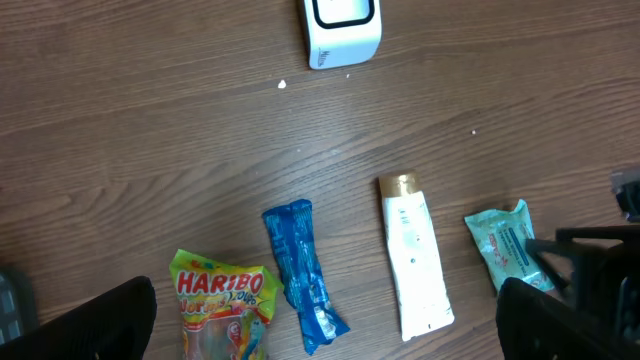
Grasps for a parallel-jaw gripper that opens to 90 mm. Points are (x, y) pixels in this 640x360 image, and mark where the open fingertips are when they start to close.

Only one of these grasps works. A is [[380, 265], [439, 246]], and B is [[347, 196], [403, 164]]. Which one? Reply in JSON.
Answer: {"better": "A", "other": "slips"}

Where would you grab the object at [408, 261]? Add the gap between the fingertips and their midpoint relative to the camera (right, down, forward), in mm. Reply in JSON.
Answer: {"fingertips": [[380, 262], [439, 248]], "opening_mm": 83, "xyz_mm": [116, 97, 424]}

